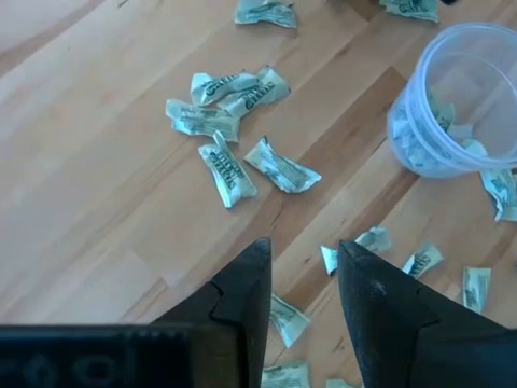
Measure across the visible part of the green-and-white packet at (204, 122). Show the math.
Physical size ≈ 6.1 cm
Endpoints: (166, 113), (238, 130)
Size in pixels = √((238 - 166)² + (130 - 113)²) = 74 px
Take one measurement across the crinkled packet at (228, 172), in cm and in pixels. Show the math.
Physical size ≈ 5.1 cm
Endpoints: (214, 144), (241, 198)
Size in pixels = √((241 - 214)² + (198 - 144)²) = 60 px
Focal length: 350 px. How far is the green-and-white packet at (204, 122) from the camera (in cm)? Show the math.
Distance = focal length × physical size / size in pixels = 350 × 6.1 / 74 = 28.9 cm
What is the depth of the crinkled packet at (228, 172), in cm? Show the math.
Distance = focal length × physical size / size in pixels = 350 × 5.1 / 60 = 29.7 cm
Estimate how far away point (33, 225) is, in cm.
26.6
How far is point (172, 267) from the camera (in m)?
0.272
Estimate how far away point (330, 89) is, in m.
0.317
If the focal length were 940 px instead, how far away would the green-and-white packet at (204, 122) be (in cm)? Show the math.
Distance = focal length × physical size / size in pixels = 940 × 6.1 / 74 = 77.5 cm
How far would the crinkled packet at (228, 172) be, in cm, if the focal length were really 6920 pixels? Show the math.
Distance = focal length × physical size / size in pixels = 6920 × 5.1 / 60 = 588.2 cm
